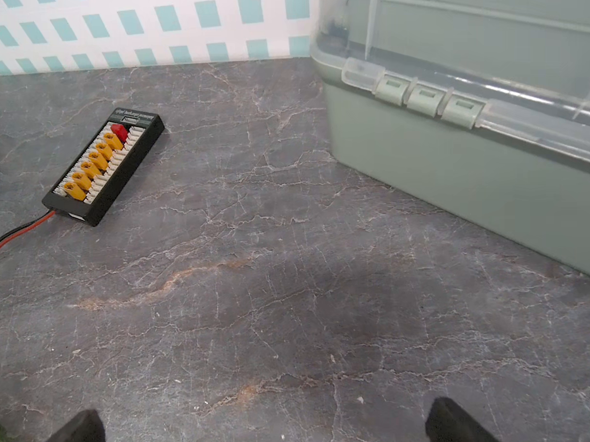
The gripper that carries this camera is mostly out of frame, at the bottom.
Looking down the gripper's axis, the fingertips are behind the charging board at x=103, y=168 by 299 mm.
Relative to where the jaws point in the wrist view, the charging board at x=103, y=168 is 2 mm up.
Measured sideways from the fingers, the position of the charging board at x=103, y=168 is 178 mm to the left.
